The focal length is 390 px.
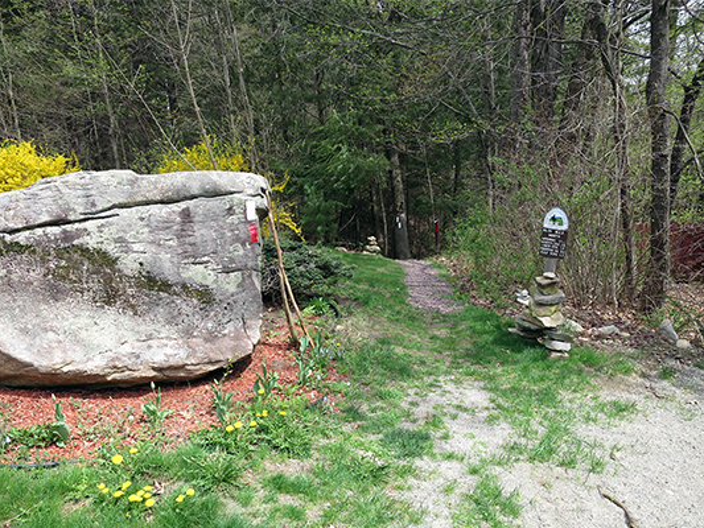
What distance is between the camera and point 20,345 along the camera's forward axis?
333 centimetres

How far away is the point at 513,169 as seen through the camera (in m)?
7.44

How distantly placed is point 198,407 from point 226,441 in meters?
0.68

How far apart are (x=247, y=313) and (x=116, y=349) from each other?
48.1 inches

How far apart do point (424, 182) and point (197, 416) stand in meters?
18.4

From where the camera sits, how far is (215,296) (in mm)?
3962

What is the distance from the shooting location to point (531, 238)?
23.7 ft

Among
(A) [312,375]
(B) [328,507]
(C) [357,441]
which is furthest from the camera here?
(A) [312,375]

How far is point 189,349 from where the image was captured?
12.3ft

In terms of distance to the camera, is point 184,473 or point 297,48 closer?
point 184,473

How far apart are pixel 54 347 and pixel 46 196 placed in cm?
144

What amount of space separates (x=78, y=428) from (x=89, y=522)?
114 cm

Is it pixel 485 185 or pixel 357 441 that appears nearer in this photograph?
pixel 357 441

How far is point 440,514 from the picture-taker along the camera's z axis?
2.54 metres

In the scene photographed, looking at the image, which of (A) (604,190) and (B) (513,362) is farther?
(A) (604,190)

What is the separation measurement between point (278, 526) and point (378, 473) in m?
0.82

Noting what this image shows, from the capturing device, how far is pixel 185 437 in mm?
3082

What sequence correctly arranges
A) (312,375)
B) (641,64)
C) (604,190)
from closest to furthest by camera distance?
(312,375)
(604,190)
(641,64)

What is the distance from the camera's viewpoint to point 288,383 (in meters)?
4.01

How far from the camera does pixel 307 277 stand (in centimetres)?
614

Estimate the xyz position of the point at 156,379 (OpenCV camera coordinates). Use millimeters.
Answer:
(-1853, 1094, 3678)

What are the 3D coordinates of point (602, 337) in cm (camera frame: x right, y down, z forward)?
(352, 103, 560)

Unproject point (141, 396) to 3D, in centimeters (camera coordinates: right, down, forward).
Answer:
(-198, 125, 365)
